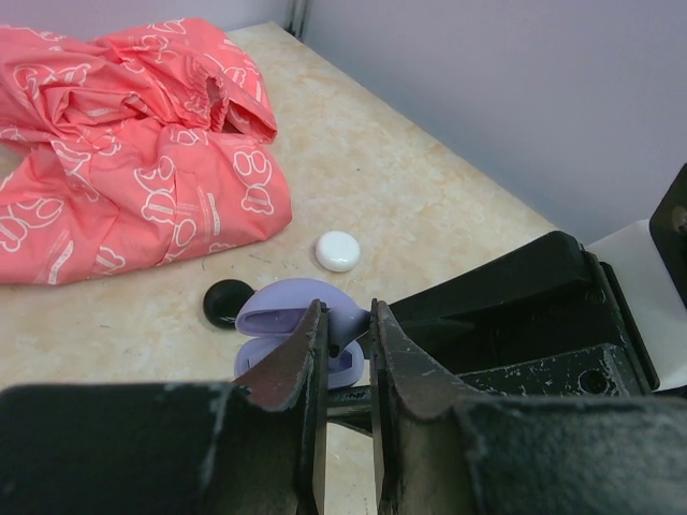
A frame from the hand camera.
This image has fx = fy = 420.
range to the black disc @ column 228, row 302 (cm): 37.6
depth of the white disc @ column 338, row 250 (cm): 44.6
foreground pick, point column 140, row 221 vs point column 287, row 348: point column 287, row 348
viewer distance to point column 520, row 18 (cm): 54.9
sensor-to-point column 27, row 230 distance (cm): 34.3
